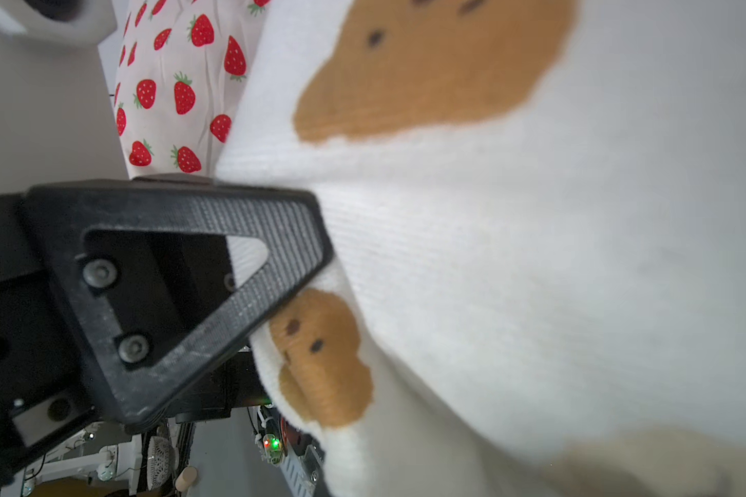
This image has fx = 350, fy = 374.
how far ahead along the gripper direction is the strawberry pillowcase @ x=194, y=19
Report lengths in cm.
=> about 18.1cm
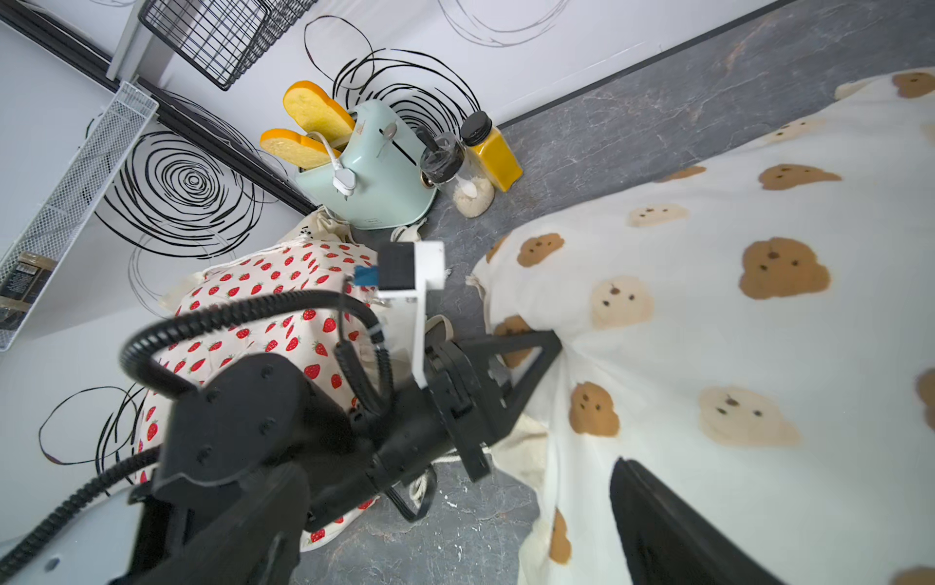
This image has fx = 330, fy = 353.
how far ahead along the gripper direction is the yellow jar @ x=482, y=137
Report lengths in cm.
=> about 41.1cm
